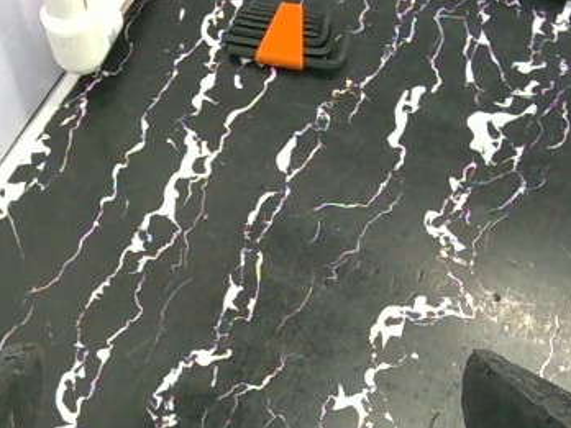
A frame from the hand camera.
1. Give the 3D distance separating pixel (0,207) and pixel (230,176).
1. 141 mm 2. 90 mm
1
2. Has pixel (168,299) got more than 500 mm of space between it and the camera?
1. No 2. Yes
1
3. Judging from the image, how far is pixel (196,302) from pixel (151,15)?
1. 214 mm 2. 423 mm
1
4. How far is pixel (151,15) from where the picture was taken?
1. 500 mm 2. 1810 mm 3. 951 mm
1
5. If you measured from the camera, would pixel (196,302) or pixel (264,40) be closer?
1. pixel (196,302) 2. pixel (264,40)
1
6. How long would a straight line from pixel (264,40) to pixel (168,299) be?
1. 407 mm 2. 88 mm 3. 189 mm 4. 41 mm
3
